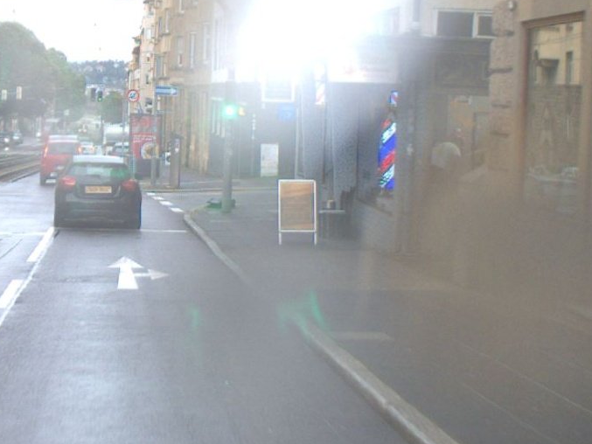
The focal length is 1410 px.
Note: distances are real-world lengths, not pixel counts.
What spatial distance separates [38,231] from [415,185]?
8569 mm

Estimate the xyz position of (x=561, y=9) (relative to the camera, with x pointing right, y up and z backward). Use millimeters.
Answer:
(2611, 2009, -14206)

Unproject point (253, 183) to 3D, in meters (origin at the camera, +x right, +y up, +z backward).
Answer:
(-1.45, 1.25, -47.21)

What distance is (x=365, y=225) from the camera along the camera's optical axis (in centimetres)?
2529

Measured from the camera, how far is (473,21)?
26029 mm

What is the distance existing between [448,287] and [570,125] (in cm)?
248

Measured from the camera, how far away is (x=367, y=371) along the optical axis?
9918 millimetres

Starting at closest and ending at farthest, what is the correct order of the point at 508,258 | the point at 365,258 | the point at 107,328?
1. the point at 107,328
2. the point at 508,258
3. the point at 365,258

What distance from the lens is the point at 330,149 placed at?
96.4 feet

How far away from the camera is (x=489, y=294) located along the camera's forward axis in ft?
53.0

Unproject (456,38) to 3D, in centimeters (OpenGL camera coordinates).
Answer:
(247, 271, -2203)

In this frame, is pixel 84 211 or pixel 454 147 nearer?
pixel 454 147

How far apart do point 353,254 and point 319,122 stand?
8.57 m

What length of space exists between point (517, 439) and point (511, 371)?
239cm

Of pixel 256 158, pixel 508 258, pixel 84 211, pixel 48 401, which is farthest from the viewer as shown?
pixel 256 158

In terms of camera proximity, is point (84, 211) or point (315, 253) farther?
point (84, 211)

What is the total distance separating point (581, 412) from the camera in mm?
8545

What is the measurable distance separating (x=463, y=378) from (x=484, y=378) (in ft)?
0.45

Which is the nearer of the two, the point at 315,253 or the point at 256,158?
the point at 315,253

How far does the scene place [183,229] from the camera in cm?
2890

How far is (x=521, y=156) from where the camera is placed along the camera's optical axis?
15.7 metres

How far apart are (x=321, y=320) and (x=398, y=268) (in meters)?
6.84

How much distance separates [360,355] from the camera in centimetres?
1062
